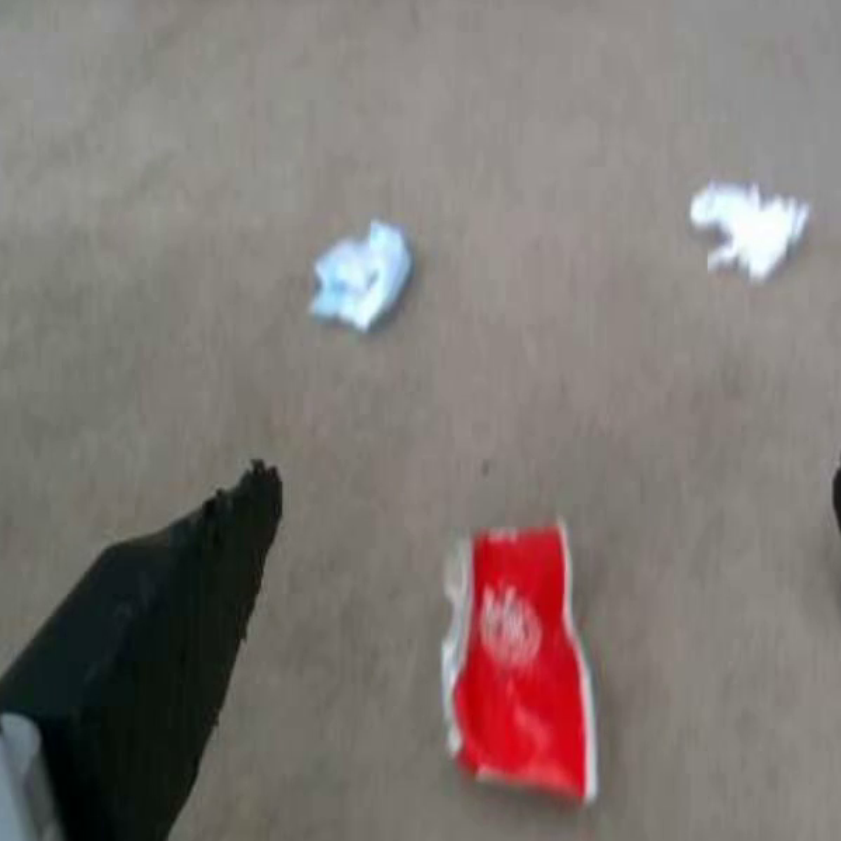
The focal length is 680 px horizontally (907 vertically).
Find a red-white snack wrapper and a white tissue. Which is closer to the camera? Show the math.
Red-white snack wrapper: at (513, 659), depth ≈ 42.6 cm
White tissue: at (760, 230), depth ≈ 66.9 cm
Depths: 42.6 < 66.9
Closer to the camera: red-white snack wrapper
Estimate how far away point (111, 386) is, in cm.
65.3
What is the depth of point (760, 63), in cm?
89.0
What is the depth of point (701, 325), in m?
0.632
